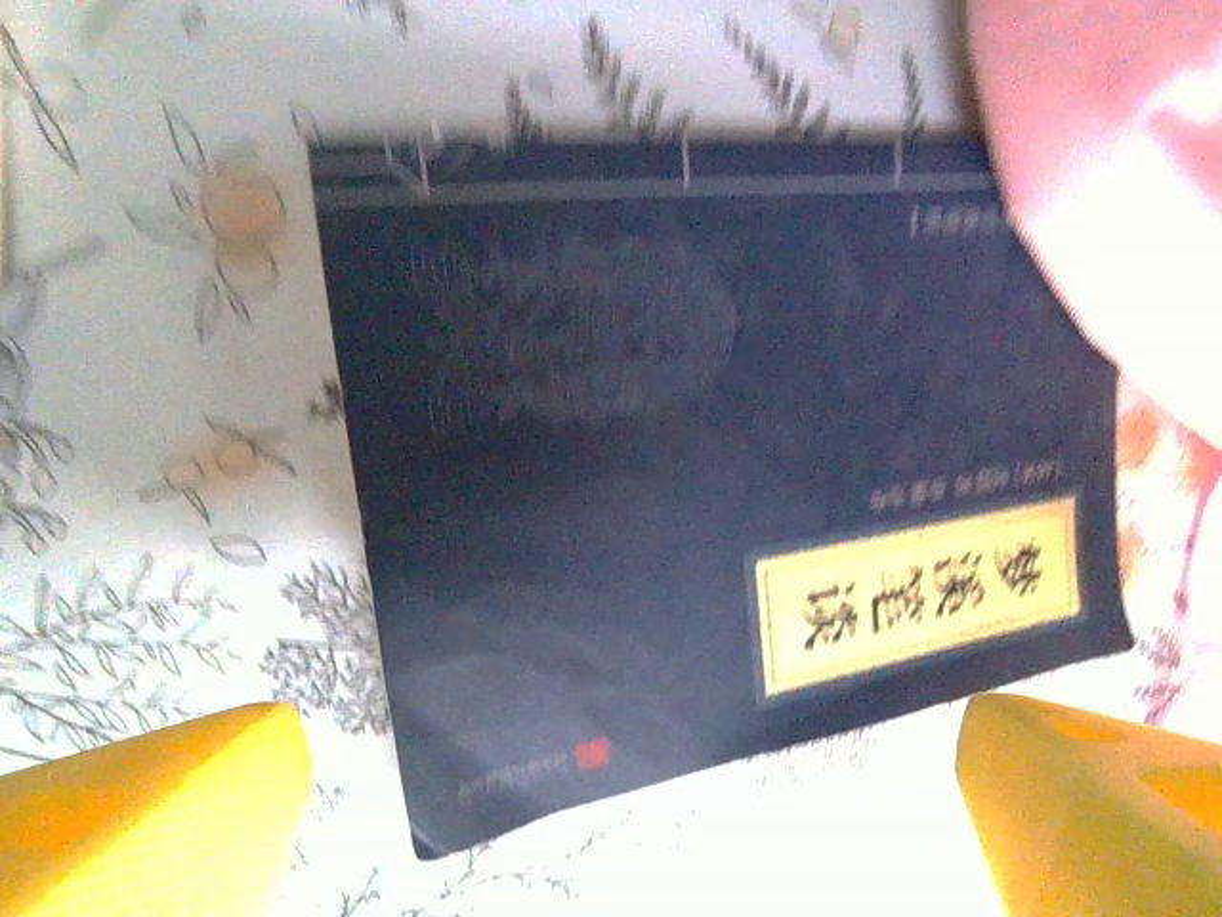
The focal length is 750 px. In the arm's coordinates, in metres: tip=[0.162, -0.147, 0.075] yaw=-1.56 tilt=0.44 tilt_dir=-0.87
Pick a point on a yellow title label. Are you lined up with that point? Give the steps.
Yellow title label: at (917, 595)
Going straight down, the gripper lands at: (535, 594)
Offset right in the picture ≈ 0.090 m
Offset up in the picture ≈ -0.013 m
Picture right, in the arm's axes = (cos(yaw), sin(yaw)) = (cos(-1.56), sin(-1.56)) = (0.011, -1.000)
Picture up, in the arm's axes = (-sin(yaw), cos(yaw)) = (1.000, 0.011)
Move = offset right × picture right + offset up × picture up = 0.090 × (0.011, -1.000) + (-0.013) × (1.000, 0.011) = (-0.012, -0.090) m
Target = tip + move = (0.162, -0.147) + (-0.012, -0.090) = (0.150, -0.237) m
Length of the move = √((-0.012)² + (-0.090)²) = 0.091 m
Lined up (within 0.02 m)? 0.091 ≥ 0.02, so no
